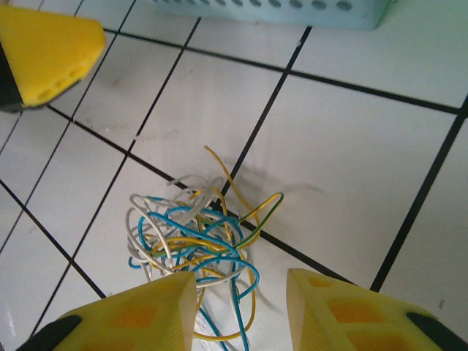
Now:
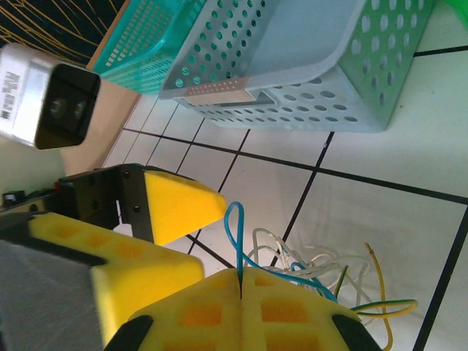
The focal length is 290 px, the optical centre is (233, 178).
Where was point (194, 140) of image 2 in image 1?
[121, 28]
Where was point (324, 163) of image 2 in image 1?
[298, 65]
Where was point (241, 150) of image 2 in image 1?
[189, 44]
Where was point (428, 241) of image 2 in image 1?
[413, 154]
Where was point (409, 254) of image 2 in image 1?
[391, 167]
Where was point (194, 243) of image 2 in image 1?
[127, 156]
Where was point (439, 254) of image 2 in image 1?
[422, 167]
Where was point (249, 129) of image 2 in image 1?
[200, 17]
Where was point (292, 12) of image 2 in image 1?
out of view
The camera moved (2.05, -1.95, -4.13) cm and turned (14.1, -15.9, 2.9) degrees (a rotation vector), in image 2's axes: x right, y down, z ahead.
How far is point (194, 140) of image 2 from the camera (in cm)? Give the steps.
Match in image 1: (121, 28)
Lens distortion: small
Without the rotation = (121, 28) rotated by (-14.1, 15.9, -2.9) degrees = (208, 119)
Disparity in y = 119 − 140 = -21 px
Pixels from centre = 119 − 178 = -59 px
Depth = (focal length × move down − pixels from centre × move ahead) / disparity = (290 × (-1.95) − (-59) × (-4.13)) / (-21) = (-565.5 − 243.67) / (-21) = -809.17 / (-21) = 38.5 cm
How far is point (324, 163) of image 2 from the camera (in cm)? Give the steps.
Match in image 1: (298, 65)
Lens distortion: small
Without the rotation = (298, 65) rotated by (-14.1, 15.9, -2.9) degrees = (379, 129)
Disparity in x = 379 − 324 = 55 px
Pixels from centre = 379 − 233 = 146 px
Depth = (focal length × move right − pixels from centre × move ahead) / disparity = (290 × 2.05 − 146 × (-4.13)) / 55 = (594.5 − (-602.98)) / 55 = 1197.48 / 55 = 21.8 cm
